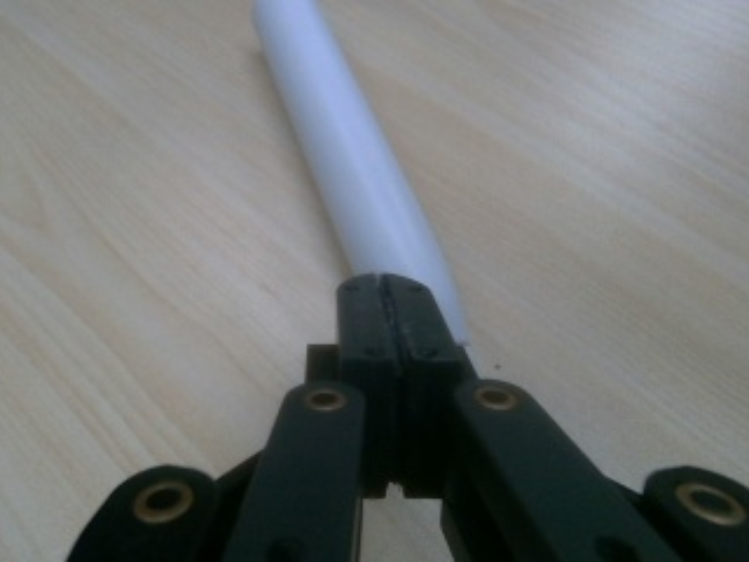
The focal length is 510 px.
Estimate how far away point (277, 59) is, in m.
0.18
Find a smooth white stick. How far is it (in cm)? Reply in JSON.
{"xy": [370, 204], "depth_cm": 13.7}
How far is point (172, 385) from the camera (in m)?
0.14
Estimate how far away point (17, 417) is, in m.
0.14
